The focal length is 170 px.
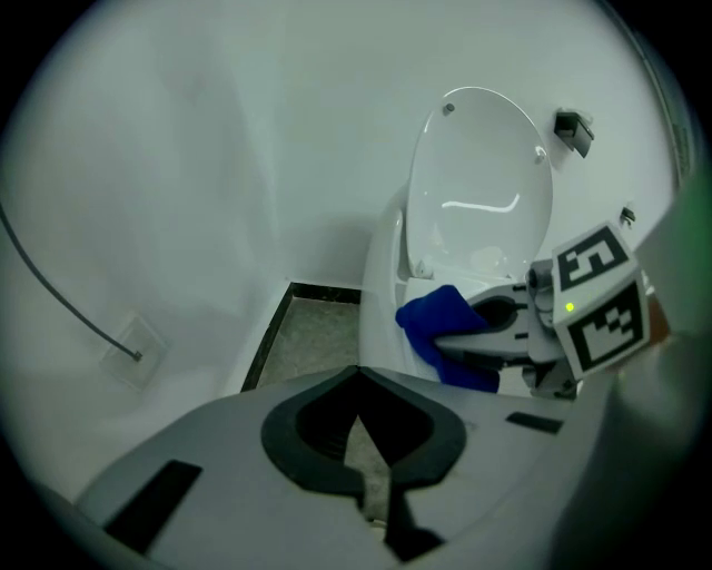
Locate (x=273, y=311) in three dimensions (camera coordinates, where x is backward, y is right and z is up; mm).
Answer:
(-611, -323, -105)

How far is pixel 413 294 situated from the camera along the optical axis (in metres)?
0.254

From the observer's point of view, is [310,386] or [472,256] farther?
[472,256]

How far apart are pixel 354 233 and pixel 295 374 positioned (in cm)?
55.9

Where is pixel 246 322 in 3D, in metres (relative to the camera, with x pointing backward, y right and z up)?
(-0.476, -0.352, -0.122)

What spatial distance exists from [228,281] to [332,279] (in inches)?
17.36

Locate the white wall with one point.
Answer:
[168,168]

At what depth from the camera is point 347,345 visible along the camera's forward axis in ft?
2.123

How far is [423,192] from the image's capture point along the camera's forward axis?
25.1 centimetres

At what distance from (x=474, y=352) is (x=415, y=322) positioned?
0.228 feet

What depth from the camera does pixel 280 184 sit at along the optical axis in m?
0.510

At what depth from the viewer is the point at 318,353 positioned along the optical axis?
23.85 inches

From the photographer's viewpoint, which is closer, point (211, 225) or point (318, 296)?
point (211, 225)

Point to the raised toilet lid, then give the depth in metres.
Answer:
(478, 206), 0.262 metres

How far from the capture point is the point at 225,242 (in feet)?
1.142

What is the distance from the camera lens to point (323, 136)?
418 millimetres

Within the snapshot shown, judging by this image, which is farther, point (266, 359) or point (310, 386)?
point (266, 359)

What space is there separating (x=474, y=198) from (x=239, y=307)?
63.5 centimetres

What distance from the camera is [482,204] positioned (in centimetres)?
25.9
